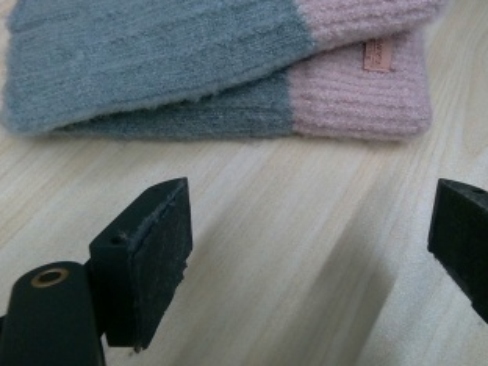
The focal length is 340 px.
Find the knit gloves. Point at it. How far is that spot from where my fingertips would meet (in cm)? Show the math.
Where the fingertips would meet: at (310, 201), depth ≈ 11.4 cm
Knit gloves: at (215, 61), depth ≈ 11.6 cm
Forward = object depth − fingertip depth = 11.6 − 11.4 = 0.2 cm
Right of the fingertips ≈ -3.2 cm
Down from the fingertips ≈ -4.7 cm
Total distance = √(forward² + right² + down²) = √(0.2² + (-3.2)² + (-4.7)²) = 5.7 cm
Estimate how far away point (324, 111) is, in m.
0.12
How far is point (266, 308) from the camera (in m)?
0.11
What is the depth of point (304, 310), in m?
0.11
